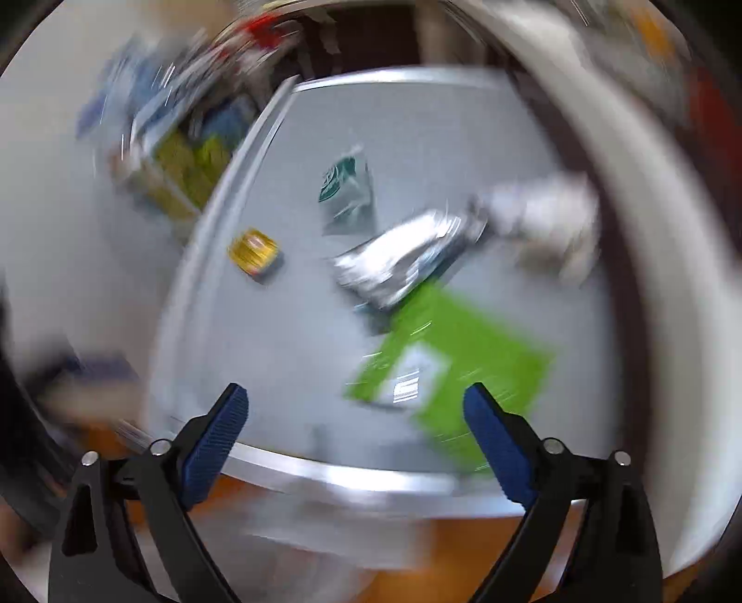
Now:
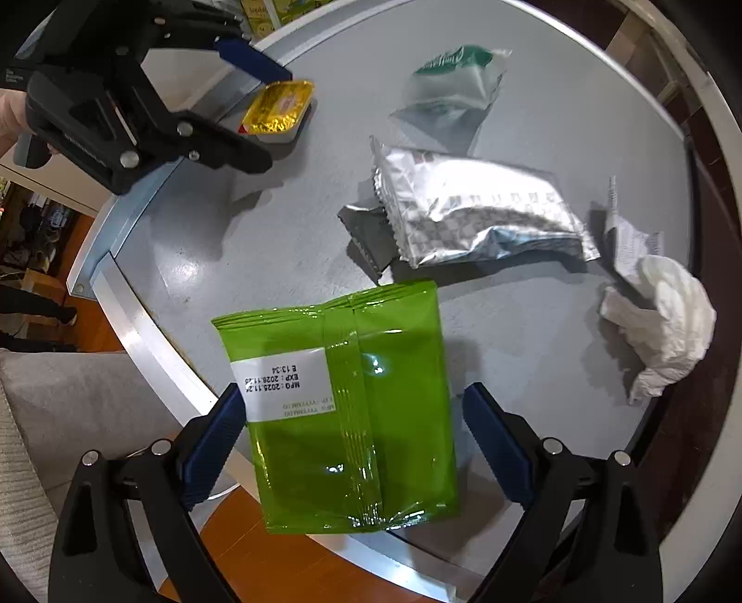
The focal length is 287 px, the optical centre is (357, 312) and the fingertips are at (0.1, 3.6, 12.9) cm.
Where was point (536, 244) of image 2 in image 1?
[444, 252]
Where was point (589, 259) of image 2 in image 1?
[479, 236]
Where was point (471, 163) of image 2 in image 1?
[385, 235]
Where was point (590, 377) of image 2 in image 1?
[536, 298]
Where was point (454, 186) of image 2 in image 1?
[384, 254]
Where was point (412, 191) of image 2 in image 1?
[364, 274]
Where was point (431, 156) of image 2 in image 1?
[363, 247]
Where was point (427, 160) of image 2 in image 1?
[363, 251]
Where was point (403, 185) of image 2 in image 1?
[357, 274]
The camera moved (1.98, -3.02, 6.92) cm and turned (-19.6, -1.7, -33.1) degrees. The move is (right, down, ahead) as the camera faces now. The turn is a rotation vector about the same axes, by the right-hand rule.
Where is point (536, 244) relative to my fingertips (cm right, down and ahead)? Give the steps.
Match in image 1: (444, 252)
Lens distortion: too large to triangulate
Depth ≈ 11.0 cm
Right of the camera ≈ 8.2 cm
Down from the camera ≈ -3.1 cm
From the fingertips = (right, down, depth) − fingertips = (8.2, -3.1, 11.0) − (0.1, 3.6, 12.9) = (8.1, -6.7, -1.9) cm
Is that point where the fingertips would close? no
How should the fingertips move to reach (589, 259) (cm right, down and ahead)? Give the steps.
Match in image 1: (479, 236)
Lens distortion: too large to triangulate
Depth ≈ 11.3 cm
Right of the camera ≈ 12.3 cm
Down from the camera ≈ -2.8 cm
From the fingertips = (right, down, depth) − fingertips = (12.3, -2.8, 11.3) − (0.1, 3.6, 12.9) = (12.2, -6.4, -1.6) cm
Is that point where the fingertips would close? no
